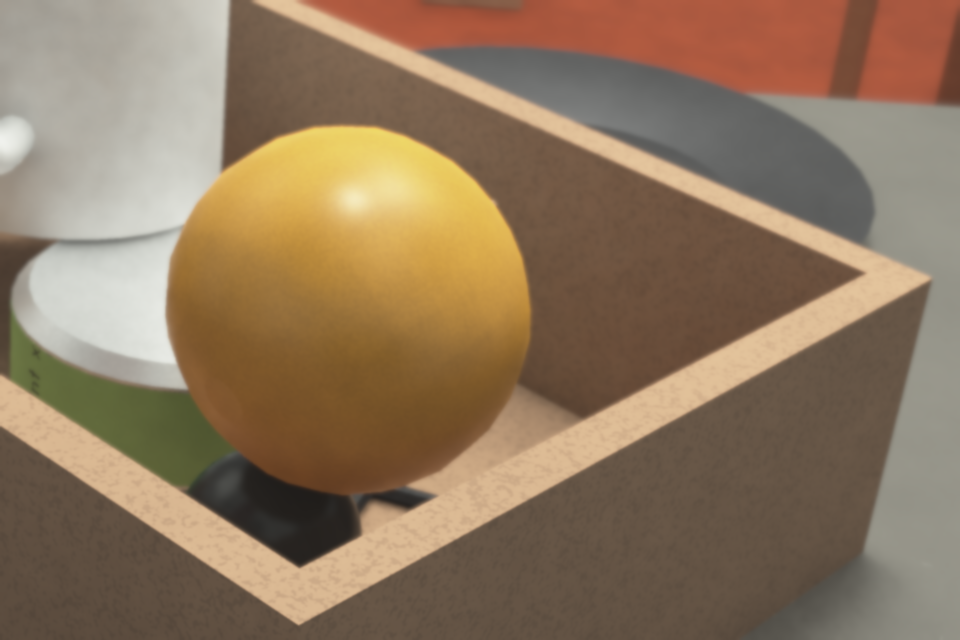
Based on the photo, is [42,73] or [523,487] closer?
[523,487]

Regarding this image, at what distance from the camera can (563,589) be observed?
382mm

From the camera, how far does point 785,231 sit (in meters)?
0.47

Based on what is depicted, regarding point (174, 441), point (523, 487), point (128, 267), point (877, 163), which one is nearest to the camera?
point (523, 487)

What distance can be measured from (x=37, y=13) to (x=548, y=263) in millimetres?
141

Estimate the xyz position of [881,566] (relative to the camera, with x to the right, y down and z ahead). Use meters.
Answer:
(0.096, 0.059, 0.489)

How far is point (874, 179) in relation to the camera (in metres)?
0.70

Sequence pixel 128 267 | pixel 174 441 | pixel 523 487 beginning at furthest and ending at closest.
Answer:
pixel 128 267
pixel 174 441
pixel 523 487

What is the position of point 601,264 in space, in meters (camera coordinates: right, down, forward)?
(0.030, -0.014, 0.508)

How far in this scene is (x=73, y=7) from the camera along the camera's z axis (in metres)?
0.48

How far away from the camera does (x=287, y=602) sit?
323mm

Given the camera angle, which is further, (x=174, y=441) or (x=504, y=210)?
(x=504, y=210)

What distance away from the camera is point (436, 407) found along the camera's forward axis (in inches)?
14.96

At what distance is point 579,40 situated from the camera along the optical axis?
257.7 cm

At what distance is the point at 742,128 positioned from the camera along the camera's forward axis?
0.70 meters

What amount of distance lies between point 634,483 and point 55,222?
0.604 feet

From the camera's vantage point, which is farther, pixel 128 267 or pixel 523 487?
pixel 128 267

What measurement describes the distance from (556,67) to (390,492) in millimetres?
280

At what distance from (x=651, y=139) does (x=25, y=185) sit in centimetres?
26.4

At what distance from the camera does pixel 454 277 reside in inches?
14.85

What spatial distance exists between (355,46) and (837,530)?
182mm

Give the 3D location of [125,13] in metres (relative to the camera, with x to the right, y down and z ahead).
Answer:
(-0.084, -0.073, 0.484)

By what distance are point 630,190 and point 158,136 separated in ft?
0.38
